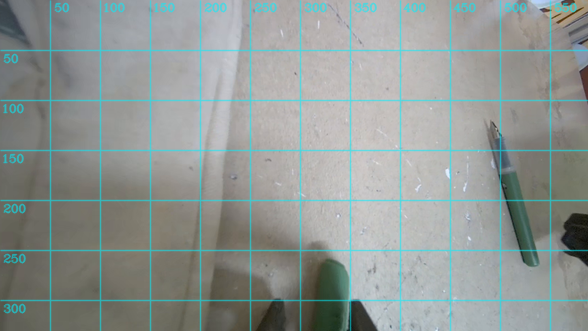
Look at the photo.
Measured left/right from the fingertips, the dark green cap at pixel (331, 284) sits 0.7 cm to the right.
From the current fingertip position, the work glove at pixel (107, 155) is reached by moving 6.0 cm to the left, 6.4 cm up and 0.2 cm forward.
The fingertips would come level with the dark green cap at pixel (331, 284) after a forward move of 1.0 cm.
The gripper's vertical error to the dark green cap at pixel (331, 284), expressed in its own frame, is 0.5 cm up.
